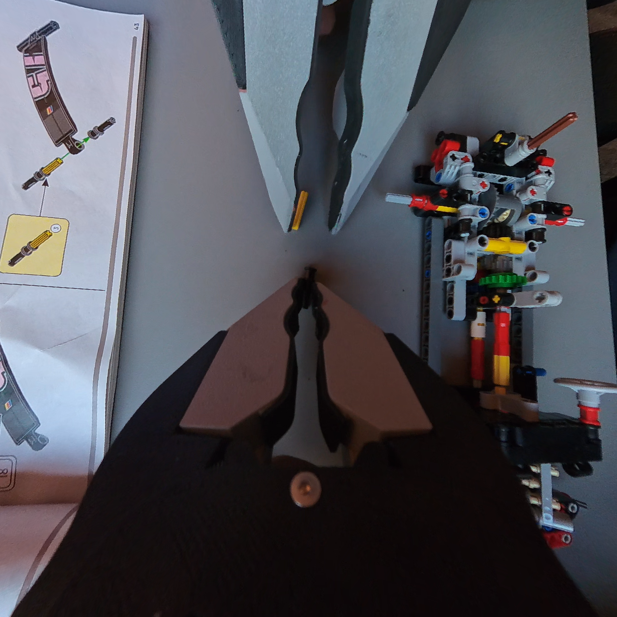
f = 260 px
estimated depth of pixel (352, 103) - 0.113 metres
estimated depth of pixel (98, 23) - 0.141 metres
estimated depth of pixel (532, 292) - 0.128 metres
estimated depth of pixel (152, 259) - 0.142 metres
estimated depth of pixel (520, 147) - 0.139 metres
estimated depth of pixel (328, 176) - 0.160 metres
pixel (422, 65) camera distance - 0.101 metres
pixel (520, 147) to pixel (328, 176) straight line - 0.103 metres
